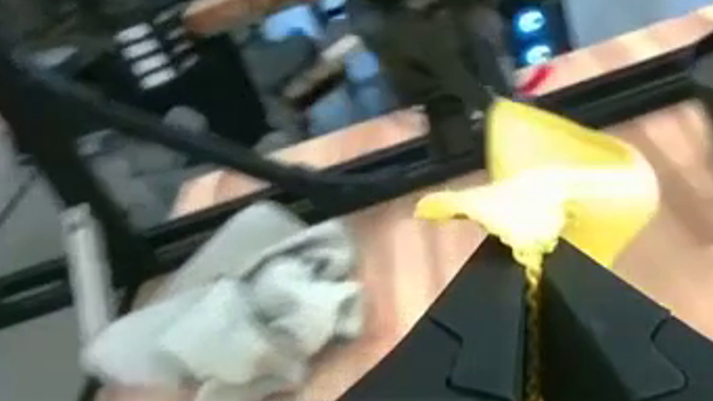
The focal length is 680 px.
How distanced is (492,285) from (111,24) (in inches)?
73.63

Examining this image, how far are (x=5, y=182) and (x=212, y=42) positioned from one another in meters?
2.249

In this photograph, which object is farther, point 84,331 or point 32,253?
point 32,253

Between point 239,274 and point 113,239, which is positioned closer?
point 239,274

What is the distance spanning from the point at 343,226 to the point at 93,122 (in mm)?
246

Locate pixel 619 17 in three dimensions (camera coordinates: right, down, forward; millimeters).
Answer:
(1100, -766, 2674)

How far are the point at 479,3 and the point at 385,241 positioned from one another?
36.5cm

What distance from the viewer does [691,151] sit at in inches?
23.09

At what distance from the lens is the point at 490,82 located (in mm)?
328

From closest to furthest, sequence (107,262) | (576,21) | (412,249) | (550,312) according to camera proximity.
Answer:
(550,312) < (412,249) < (107,262) < (576,21)

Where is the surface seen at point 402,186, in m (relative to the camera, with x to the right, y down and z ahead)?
(0.050, -0.015, 0.709)

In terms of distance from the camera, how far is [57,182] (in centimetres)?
69.0

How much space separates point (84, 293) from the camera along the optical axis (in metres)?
0.696

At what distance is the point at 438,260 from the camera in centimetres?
61.0

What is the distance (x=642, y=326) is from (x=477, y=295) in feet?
0.062

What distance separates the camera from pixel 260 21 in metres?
1.706

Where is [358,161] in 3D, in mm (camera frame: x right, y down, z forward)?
(5, -43, 754)

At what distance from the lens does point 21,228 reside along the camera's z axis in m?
3.102

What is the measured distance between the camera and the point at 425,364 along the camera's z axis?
65mm

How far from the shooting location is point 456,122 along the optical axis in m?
0.681

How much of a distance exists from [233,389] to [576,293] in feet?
1.626

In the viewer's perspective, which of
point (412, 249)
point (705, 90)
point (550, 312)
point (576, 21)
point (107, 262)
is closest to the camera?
point (550, 312)

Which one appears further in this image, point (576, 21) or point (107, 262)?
point (576, 21)
